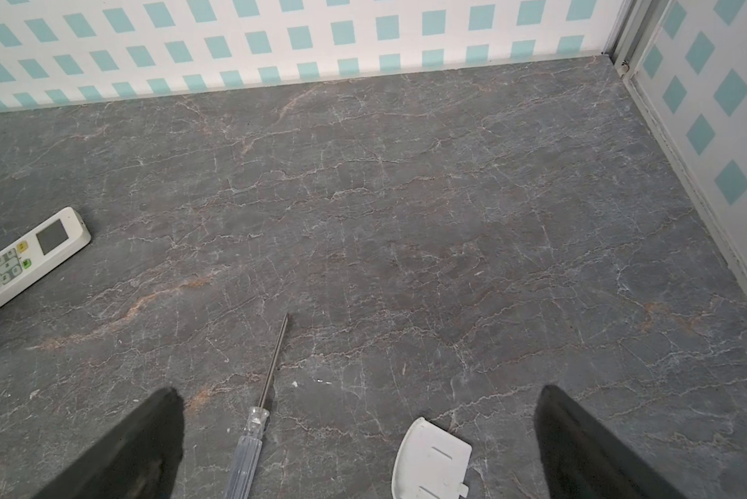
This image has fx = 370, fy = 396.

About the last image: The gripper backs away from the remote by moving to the right.
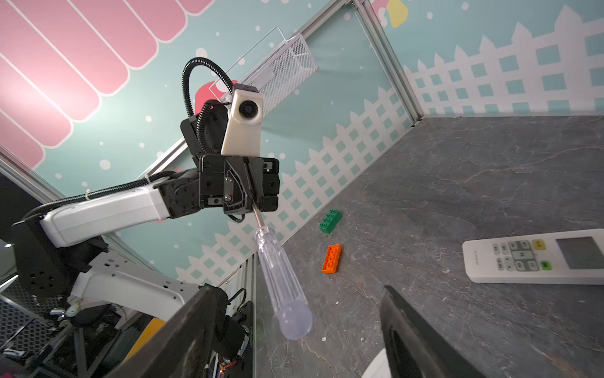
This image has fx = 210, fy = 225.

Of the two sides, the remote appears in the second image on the right.
